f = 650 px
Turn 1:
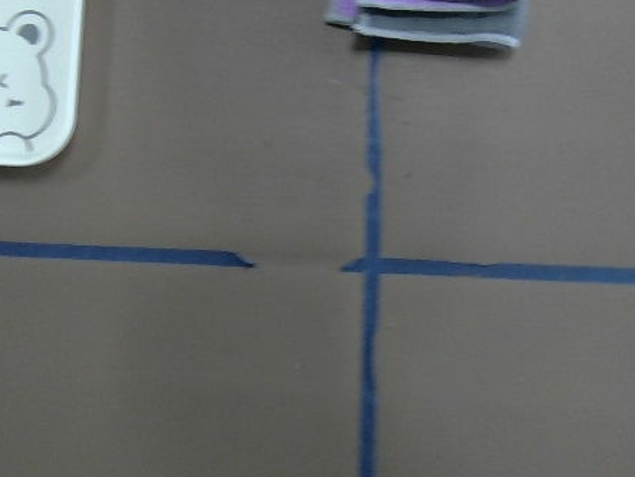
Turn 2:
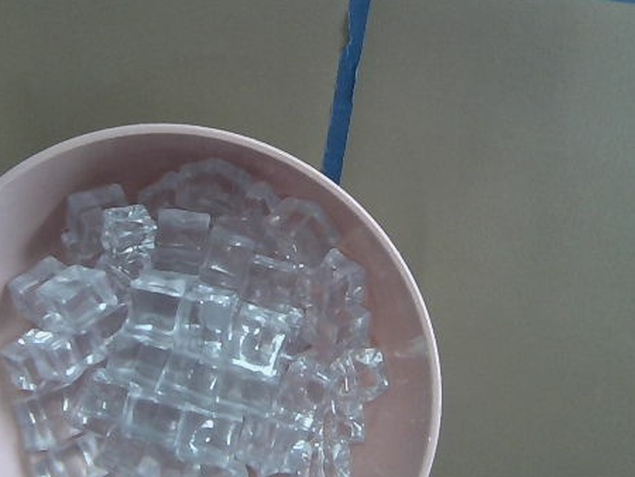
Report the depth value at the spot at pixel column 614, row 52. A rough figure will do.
32 cm
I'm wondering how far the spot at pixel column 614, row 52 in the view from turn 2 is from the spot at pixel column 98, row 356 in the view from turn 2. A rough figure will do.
28 cm
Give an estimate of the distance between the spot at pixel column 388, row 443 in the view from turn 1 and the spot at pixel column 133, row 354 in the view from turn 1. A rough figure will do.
17 cm
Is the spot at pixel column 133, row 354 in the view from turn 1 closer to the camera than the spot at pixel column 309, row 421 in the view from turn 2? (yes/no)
No
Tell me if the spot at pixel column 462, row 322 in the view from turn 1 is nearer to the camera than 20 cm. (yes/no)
No
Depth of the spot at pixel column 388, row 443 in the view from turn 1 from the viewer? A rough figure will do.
40 cm
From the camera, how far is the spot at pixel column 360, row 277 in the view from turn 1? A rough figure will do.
41 cm
